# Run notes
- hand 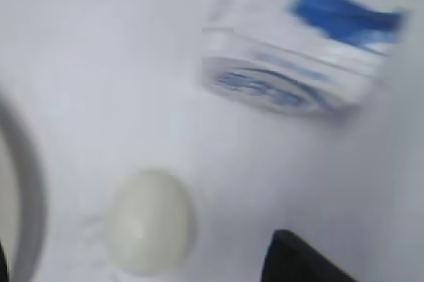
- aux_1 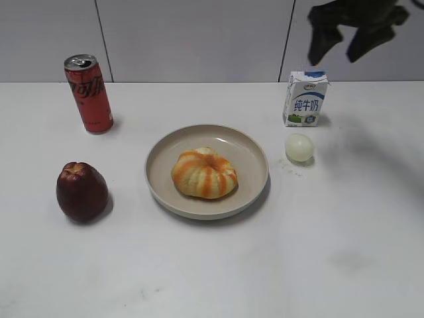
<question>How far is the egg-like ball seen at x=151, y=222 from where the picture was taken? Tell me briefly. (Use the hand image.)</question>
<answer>Somewhere near 12.0 inches.</answer>
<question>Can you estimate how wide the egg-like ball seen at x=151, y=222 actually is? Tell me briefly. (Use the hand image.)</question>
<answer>Around 2.2 inches, I'd say.</answer>
